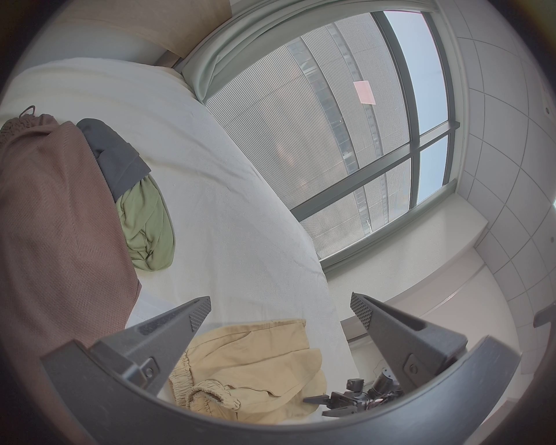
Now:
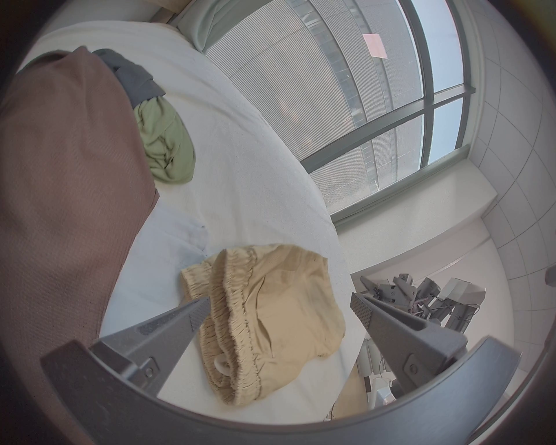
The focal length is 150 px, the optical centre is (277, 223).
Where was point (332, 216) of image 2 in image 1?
[324, 262]
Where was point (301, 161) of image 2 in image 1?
[294, 208]
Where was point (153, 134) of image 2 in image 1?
[134, 228]
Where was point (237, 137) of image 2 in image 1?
[223, 203]
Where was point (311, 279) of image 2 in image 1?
[289, 343]
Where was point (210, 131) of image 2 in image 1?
[195, 204]
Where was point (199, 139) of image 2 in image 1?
[182, 215]
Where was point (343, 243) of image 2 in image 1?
[335, 289]
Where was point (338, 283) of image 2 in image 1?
[323, 339]
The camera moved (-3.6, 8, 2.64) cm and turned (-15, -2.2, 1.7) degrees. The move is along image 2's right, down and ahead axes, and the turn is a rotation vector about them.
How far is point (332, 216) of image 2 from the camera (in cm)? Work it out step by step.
Match in image 1: (324, 262)
Lens distortion: small
Corrected for the turn = (324, 262) rotated by (15, 2.2, -1.7) degrees = (329, 221)
Disparity in y = 221 - 216 = 5 px, too small to triangulate
Depth: about 207.2 cm
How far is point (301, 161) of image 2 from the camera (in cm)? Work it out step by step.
Match in image 1: (294, 208)
Lens distortion: small
Corrected for the turn = (294, 208) rotated by (15, 2.2, -1.7) degrees = (300, 165)
Disparity in y = 165 - 161 = 4 px, too small to triangulate
Depth: about 148.5 cm
